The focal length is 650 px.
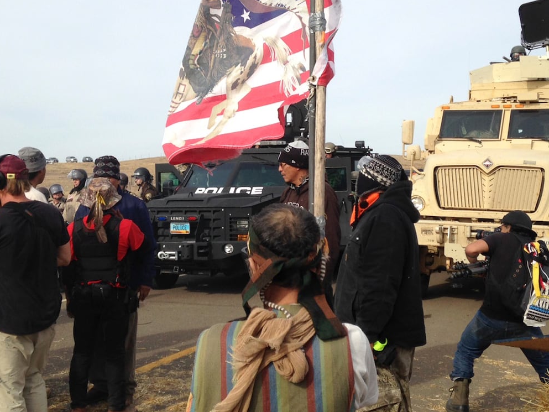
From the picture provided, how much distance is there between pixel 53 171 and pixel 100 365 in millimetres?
54605

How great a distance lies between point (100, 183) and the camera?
496cm

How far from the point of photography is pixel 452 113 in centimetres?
1101

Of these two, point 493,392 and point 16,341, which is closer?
point 16,341

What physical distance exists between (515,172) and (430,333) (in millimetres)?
2825

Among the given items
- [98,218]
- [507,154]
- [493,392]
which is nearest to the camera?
[98,218]

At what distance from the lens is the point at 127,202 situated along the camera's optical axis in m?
5.23

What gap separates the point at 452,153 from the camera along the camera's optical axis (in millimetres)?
10016

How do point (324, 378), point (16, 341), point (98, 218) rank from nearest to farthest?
point (324, 378), point (16, 341), point (98, 218)

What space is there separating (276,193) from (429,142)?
2.70 metres

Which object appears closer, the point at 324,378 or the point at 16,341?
the point at 324,378

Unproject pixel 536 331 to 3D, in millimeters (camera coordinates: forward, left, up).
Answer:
(5153, -2028, -969)

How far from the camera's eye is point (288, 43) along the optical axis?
4159 millimetres

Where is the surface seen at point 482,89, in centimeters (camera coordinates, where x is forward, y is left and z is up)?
(1139, -364, 205)

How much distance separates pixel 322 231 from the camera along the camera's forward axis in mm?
2185

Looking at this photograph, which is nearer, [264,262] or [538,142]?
[264,262]

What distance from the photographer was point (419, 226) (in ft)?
31.2

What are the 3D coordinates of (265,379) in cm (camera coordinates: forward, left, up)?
(183, 2, -48)

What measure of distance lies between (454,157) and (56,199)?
20.2 ft

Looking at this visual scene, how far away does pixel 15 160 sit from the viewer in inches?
157

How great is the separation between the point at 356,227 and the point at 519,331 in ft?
6.60

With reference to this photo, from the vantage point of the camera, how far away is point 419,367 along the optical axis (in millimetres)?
6519

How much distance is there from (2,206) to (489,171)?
23.5 ft
